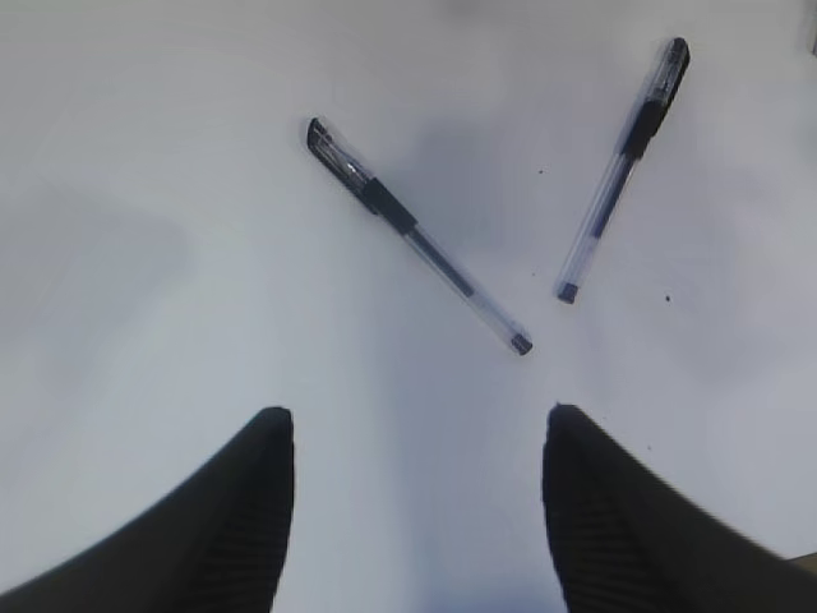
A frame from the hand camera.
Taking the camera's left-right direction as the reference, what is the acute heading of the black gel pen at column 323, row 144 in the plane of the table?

45 degrees

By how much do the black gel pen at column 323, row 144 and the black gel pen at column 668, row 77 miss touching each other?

0.024 m

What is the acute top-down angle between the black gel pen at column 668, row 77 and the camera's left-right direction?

64 degrees

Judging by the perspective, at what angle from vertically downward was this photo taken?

9 degrees

